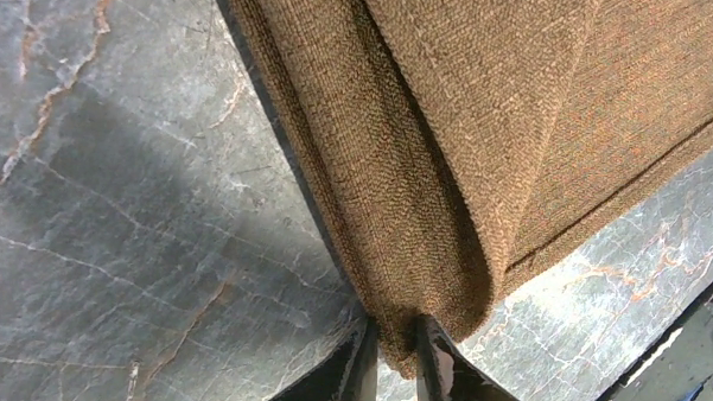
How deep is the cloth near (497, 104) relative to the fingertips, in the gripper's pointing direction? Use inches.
1.5 inches

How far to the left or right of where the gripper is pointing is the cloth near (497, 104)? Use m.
Right 0.028 metres

